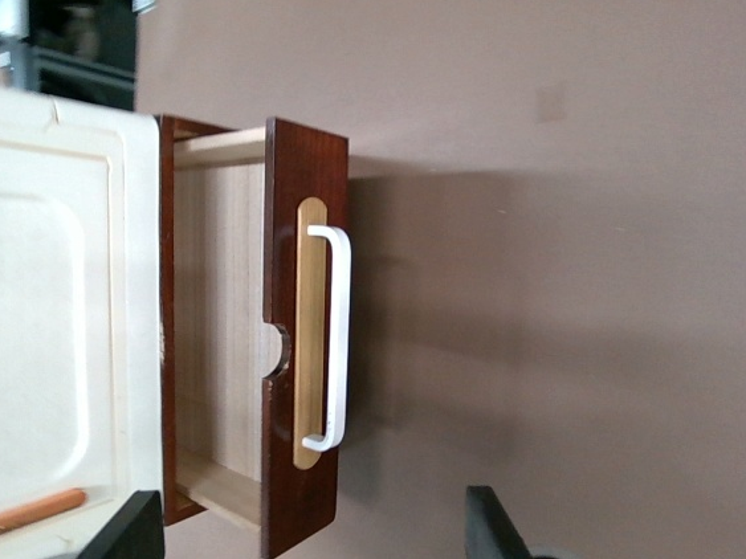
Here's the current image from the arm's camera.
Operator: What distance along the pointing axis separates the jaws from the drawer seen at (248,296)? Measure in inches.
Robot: 12.8 inches forward.
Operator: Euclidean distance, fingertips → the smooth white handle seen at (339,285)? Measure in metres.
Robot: The gap is 0.222 metres.
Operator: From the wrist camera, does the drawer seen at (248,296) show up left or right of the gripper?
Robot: Left, that's it.
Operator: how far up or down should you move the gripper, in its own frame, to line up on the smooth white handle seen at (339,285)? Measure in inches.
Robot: You'd move 1.3 inches up.
